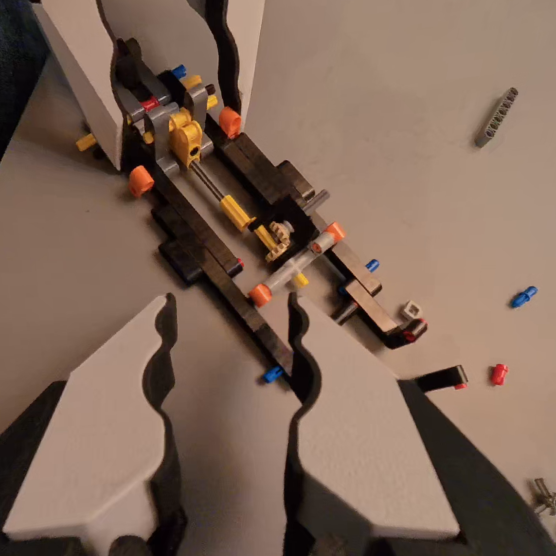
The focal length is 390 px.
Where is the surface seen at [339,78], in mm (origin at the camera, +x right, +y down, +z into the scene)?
(35, -117, 264)

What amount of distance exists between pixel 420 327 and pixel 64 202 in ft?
0.558

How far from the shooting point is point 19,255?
6.16 inches

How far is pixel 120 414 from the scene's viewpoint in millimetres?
76

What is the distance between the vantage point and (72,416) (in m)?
0.074

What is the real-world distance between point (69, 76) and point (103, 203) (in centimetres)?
4.9

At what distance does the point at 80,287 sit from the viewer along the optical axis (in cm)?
15.9

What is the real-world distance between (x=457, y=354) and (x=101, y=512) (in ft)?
0.628

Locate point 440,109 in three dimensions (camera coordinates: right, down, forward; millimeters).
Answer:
(101, -103, 282)

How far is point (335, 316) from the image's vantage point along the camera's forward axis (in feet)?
0.613

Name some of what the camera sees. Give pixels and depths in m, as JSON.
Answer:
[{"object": "grey beam", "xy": [496, 116], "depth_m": 0.282}]

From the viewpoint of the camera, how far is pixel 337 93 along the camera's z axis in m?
0.259

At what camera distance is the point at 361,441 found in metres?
0.075

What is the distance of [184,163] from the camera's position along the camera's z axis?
193mm
